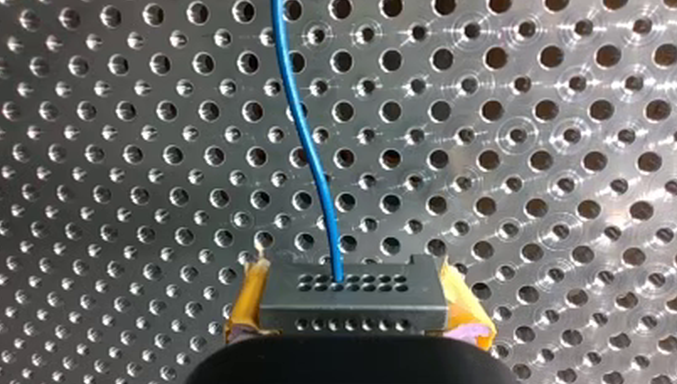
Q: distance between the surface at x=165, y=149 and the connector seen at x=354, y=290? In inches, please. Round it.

6 in

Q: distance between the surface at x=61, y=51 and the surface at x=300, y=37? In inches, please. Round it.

4 in

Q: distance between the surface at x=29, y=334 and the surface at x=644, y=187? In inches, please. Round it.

12 in

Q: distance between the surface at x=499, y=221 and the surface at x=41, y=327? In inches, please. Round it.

10 in

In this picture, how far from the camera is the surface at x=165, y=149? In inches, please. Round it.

9 in

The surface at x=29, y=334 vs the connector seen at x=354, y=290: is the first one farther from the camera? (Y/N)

Y

